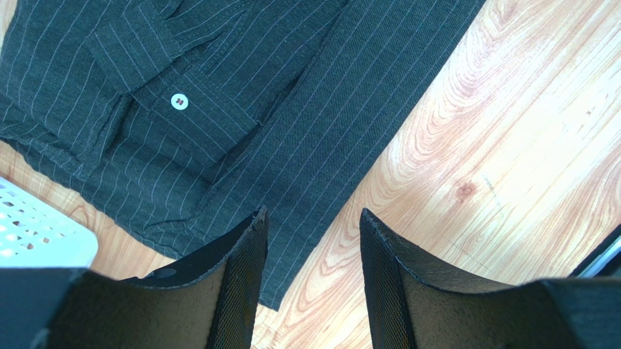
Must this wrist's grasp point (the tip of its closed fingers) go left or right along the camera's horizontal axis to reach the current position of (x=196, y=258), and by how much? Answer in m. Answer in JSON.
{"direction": "left", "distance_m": 0.032}

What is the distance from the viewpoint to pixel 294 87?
22.4 cm

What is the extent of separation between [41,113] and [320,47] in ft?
0.673

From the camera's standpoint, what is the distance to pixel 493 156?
23.7 centimetres

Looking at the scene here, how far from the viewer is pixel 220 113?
0.231m

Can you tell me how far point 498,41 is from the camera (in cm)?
21.7

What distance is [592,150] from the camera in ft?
0.761

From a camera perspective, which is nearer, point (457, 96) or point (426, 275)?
point (426, 275)

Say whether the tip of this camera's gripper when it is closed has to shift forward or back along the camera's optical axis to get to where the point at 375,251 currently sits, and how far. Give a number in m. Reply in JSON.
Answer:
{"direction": "back", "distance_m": 0.042}

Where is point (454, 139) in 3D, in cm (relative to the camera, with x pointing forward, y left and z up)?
(23.6, -10.5, 2.9)

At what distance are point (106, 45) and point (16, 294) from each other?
23.3 centimetres

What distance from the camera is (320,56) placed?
8.51 inches

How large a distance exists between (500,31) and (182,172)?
25.2cm

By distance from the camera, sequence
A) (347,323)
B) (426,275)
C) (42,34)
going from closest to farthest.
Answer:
(426,275) < (42,34) < (347,323)

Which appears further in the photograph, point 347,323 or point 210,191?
point 347,323

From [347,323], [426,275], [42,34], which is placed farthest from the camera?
[347,323]

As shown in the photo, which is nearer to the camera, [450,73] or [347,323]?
[450,73]

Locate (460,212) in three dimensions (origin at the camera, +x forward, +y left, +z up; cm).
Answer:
(24.9, -11.6, -2.7)

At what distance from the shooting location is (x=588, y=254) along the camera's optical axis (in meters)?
0.252

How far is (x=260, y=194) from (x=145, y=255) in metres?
0.125

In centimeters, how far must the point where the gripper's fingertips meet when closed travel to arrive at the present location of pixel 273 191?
9.9

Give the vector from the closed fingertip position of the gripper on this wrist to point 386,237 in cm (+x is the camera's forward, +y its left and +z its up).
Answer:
(-4.2, -2.5, -0.1)

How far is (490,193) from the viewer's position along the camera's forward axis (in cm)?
24.4

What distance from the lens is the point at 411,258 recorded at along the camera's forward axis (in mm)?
89

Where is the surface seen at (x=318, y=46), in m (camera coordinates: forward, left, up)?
(0.218, -0.003, 0.091)

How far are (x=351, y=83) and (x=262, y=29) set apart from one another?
71mm

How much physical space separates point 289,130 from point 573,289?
0.692 ft
